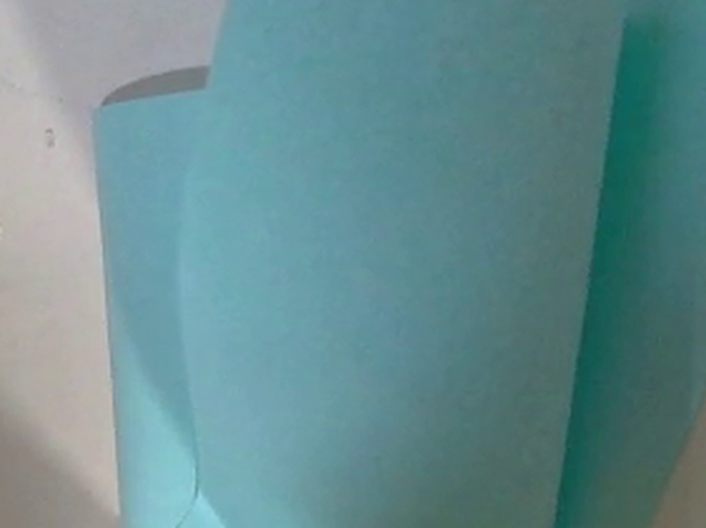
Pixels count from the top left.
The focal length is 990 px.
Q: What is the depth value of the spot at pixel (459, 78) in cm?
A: 7.8 centimeters
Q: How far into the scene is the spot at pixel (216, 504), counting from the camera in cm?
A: 10.2 centimeters
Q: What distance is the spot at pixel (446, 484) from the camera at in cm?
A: 8.2 centimeters
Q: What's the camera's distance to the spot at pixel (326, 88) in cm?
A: 8.7 centimeters
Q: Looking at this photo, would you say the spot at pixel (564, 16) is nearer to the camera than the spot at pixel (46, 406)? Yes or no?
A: yes
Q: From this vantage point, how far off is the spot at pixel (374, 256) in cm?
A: 8.4 centimeters
